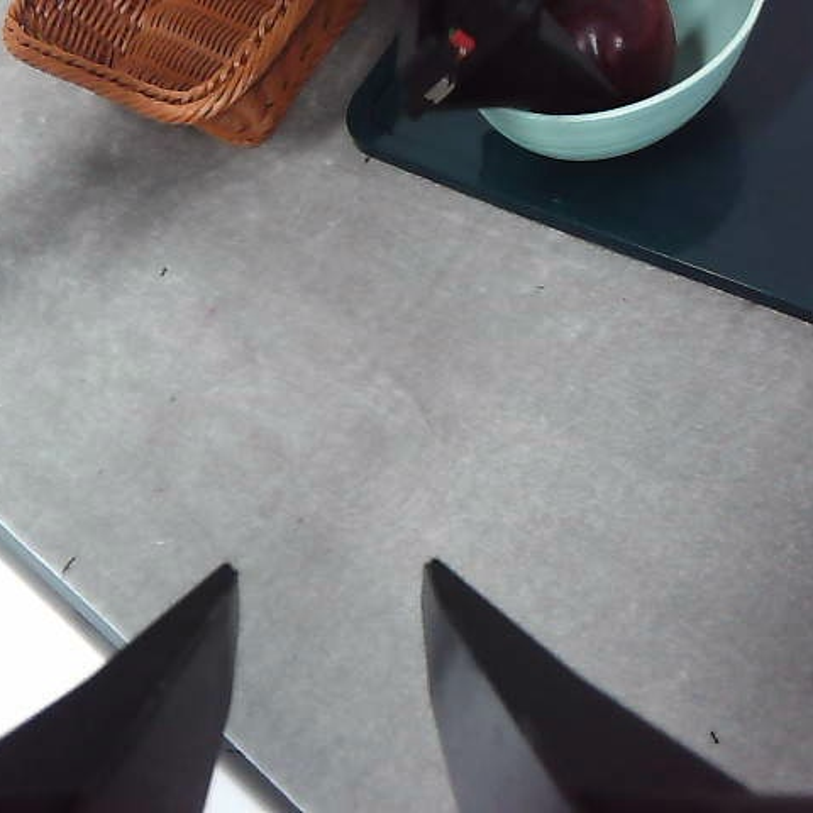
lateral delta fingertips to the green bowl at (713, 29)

Right: 157 mm

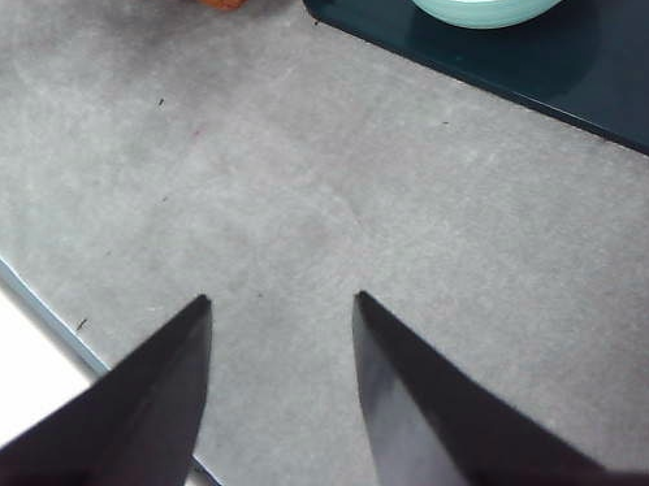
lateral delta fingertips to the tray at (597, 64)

Right: 169 mm

